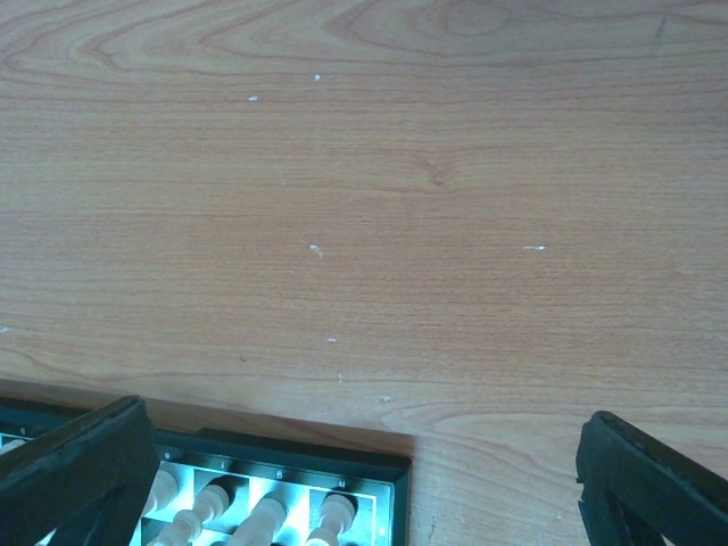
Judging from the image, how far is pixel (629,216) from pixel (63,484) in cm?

21.1

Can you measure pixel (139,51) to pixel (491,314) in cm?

23.4

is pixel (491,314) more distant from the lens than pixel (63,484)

Yes

